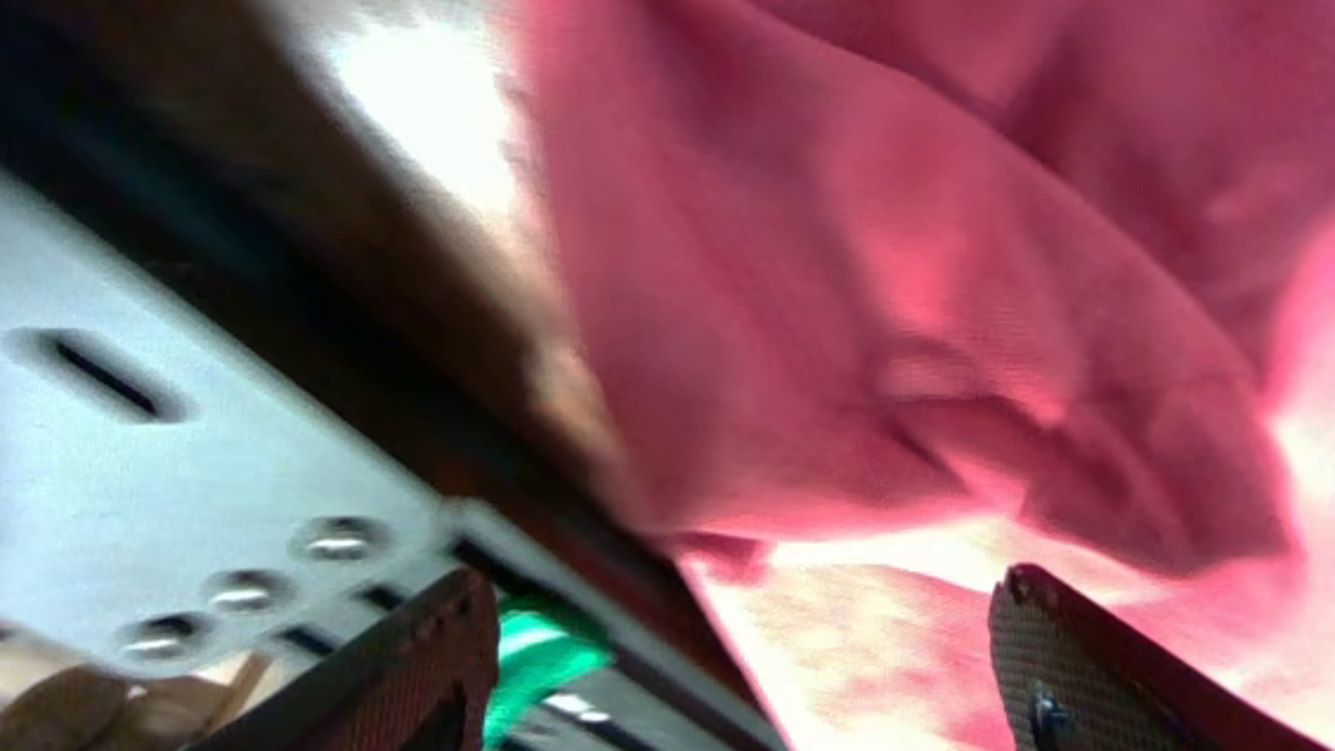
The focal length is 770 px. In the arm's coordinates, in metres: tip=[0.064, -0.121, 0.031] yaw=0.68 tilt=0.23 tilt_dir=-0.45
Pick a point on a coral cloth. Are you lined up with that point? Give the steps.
Coral cloth: at (1019, 178)
Where the gripper would land: (717, 401)
Gap right in the picture: about 0.045 m
Gap up in the picture: about 0.035 m
Picture right, in the arm's axes = (cos(yaw), sin(yaw)) = (cos(0.68), sin(0.68)) = (0.778, 0.629)
Picture up, in the arm's axes = (-sin(yaw), cos(yaw)) = (-0.629, 0.778)
Move = gap right * picture right + gap up * picture up = 0.045 * (0.778, 0.629) + 0.035 * (-0.629, 0.778) = (0.013, 0.056) m
Target = tip + move = (0.064, -0.121) + (0.013, 0.056) = (0.077, -0.065) m
Distance to move = sqrt(0.013^2 + 0.056^2) = 0.057 m
Lined up (within 0.02 m)? 0.057 >= 0.02, so no
